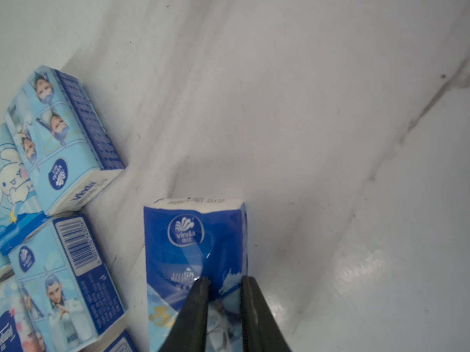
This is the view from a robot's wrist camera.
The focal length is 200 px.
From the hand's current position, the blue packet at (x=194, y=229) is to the left.
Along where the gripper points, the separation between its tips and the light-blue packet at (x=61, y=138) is 49 mm.
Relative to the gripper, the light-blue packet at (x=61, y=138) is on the left.
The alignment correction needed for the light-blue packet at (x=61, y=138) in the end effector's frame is 96 mm to the left and 55 mm up.
